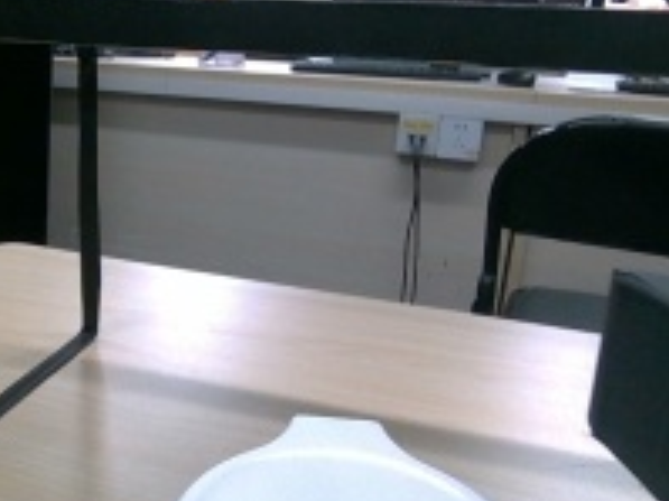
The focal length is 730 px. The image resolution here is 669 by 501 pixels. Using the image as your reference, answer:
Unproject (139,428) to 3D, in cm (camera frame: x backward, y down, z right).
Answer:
(-37.9, 9.5, -10.4)

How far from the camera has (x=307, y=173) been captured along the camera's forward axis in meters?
1.632

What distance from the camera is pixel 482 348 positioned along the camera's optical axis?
530 millimetres

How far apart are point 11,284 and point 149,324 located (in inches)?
5.50

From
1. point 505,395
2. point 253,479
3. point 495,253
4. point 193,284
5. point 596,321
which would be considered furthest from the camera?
point 596,321

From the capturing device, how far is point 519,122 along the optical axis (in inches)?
60.87

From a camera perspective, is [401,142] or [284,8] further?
[401,142]

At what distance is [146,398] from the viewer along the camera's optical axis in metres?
0.410

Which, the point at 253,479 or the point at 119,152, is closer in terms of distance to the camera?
the point at 253,479

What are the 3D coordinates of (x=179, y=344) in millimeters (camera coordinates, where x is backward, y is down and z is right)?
(-483, 64, -105)

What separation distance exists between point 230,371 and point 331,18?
0.968ft

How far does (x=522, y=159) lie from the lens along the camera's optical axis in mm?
933

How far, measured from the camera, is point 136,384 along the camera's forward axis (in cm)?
42.6

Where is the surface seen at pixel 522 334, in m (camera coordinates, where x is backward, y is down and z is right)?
(-0.559, 0.061, 0.133)

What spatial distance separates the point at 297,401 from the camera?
0.427 meters

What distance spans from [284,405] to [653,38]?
11.42 inches

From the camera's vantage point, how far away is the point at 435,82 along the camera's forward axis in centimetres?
160.4

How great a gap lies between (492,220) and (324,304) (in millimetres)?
497

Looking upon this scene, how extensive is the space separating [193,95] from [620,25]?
149.9cm

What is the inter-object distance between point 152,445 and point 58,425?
5.5cm

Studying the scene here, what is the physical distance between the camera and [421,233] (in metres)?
1.627

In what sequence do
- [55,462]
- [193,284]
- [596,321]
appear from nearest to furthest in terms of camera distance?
1. [55,462]
2. [193,284]
3. [596,321]

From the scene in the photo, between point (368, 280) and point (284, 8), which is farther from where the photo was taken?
point (368, 280)
